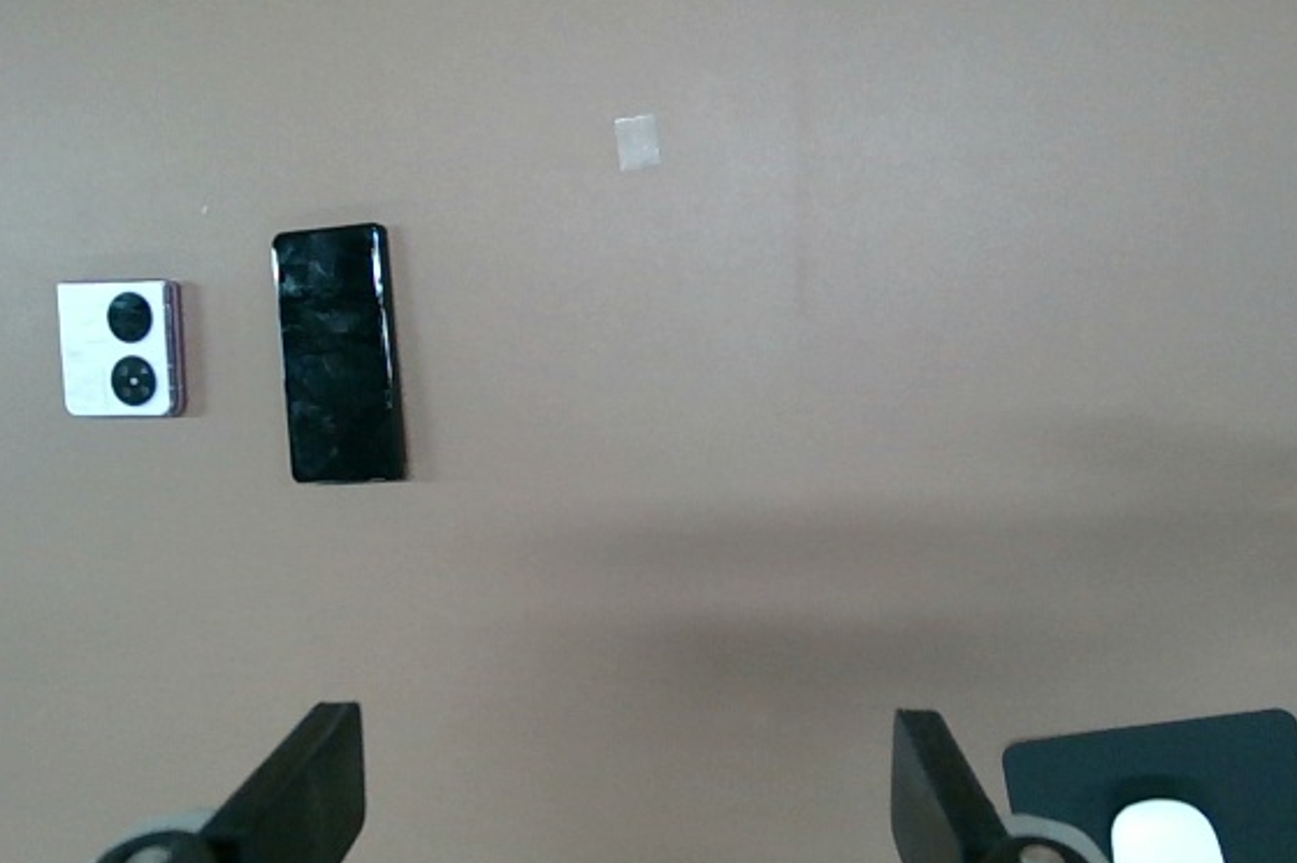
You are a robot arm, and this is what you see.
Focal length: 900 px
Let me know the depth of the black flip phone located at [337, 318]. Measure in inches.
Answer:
Around 21.7 inches.
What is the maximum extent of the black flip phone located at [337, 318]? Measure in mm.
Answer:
Estimated 156 millimetres.
